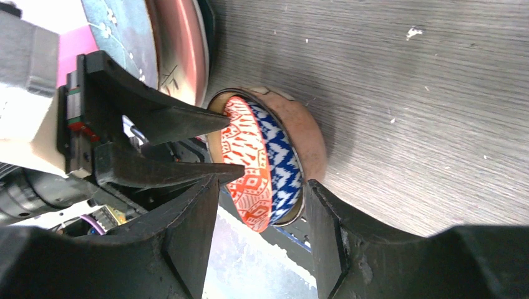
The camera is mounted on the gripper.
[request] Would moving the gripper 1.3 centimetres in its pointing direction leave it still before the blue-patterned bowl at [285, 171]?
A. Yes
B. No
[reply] A
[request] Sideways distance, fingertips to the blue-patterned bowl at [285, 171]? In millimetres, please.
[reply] Right by 16 millimetres
